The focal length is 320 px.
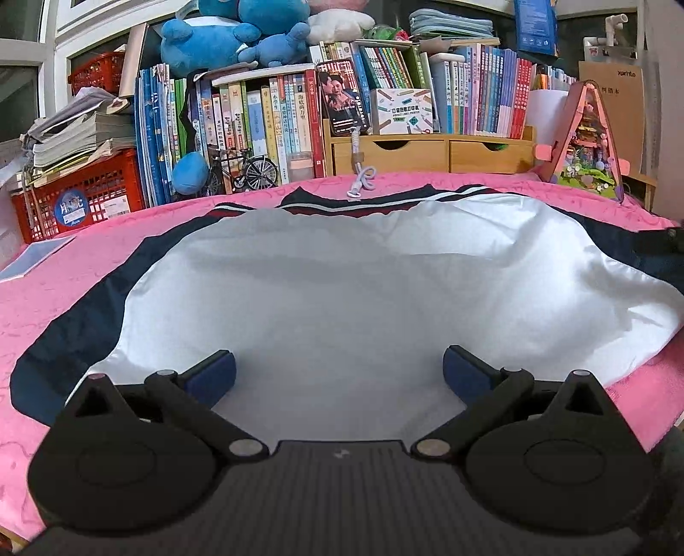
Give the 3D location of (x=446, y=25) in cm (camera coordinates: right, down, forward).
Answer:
(23.8, -57.4, 53.3)

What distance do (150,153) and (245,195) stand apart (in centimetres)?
21.4

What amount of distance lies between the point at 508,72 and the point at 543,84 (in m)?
0.089

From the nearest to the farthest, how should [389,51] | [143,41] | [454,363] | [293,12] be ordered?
[454,363] → [143,41] → [293,12] → [389,51]

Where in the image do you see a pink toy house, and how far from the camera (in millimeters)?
[588,146], 444 millimeters

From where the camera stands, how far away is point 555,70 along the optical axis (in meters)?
0.510

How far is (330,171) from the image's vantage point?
1.910 feet

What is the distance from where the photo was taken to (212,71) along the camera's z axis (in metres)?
0.469

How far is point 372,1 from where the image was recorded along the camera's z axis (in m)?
0.595

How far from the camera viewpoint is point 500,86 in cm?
57.9

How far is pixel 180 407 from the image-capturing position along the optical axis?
0.072 metres

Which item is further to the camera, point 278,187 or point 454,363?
point 278,187

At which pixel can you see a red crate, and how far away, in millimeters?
(77, 201), 472 millimeters

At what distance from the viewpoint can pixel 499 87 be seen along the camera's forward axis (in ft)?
1.902

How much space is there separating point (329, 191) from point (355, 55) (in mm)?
321

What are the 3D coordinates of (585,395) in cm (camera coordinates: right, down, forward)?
(7.2, 3.5, 7.0)

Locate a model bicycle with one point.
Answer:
(244, 171)

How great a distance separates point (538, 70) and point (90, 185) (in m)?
1.005

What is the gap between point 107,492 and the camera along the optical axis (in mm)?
36

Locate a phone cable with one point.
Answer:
(361, 182)

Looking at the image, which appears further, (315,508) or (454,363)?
(454,363)
